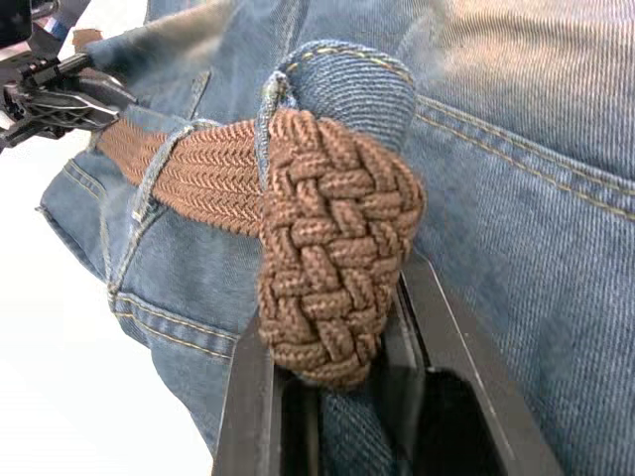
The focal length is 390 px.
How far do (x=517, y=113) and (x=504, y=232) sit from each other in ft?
0.147

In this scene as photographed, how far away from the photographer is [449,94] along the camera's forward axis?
5.63 inches

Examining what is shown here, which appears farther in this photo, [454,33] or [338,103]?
[454,33]

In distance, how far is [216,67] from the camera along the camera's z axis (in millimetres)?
249

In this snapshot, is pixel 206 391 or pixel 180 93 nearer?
pixel 206 391

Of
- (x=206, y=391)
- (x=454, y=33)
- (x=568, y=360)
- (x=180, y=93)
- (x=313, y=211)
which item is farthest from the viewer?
(x=180, y=93)

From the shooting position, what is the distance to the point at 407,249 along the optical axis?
6.4cm

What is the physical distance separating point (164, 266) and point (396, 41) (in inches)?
5.40

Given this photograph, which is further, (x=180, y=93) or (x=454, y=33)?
(x=180, y=93)

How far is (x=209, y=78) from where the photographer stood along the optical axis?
249mm

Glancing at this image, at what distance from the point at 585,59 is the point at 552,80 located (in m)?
0.011

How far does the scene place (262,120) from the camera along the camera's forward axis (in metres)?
0.078

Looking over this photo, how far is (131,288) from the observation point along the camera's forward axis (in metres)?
0.158

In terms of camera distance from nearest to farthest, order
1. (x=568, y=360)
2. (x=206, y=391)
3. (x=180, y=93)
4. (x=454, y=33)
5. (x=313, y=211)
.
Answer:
(x=313, y=211)
(x=568, y=360)
(x=206, y=391)
(x=454, y=33)
(x=180, y=93)

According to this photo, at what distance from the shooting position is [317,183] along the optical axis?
2.49 inches

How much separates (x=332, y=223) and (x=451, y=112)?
0.099m

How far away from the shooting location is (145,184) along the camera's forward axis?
0.162 meters

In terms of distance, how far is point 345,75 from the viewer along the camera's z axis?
76 millimetres

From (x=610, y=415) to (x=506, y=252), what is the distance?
4.2cm

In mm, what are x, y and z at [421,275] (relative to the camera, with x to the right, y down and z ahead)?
(20, 8, 73)

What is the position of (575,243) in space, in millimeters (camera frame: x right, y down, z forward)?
(64, 2, 94)

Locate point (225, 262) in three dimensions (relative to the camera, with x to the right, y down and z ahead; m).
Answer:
(-0.030, 0.009, 0.129)
